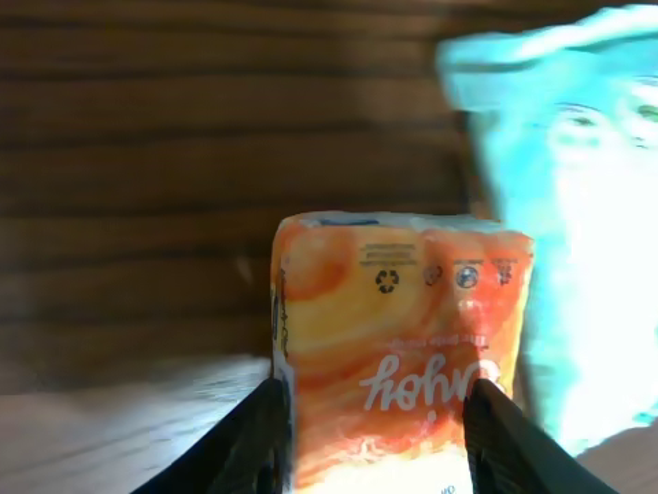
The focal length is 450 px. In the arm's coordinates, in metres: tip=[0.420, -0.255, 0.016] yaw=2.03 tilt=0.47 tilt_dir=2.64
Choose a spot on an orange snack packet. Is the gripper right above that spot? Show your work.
Orange snack packet: pixel (402, 342)
Where the gripper would land: (368, 405)
Gap right in the picture: about 0.003 m
Gap up in the picture: about 0.019 m
Picture right, in the arm's axes = (cos(yaw), sin(yaw)) = (cos(2.03), sin(2.03)) = (-0.443, 0.896)
Picture up, in the arm's axes = (-sin(yaw), cos(yaw)) = (-0.896, -0.443)
Move = gap right * picture right + gap up * picture up = 0.003 * (-0.443, 0.896) + 0.019 * (-0.896, -0.443) = (-0.018, -0.006) m
New position = tip + move = (0.420, -0.255) + (-0.018, -0.006) = (0.402, -0.261) m
Length of the move = sqrt((-0.018)^2 + (-0.006)^2) = 0.019 m
Lined up (within 0.02 m)? 0.019 < 0.02, so yes
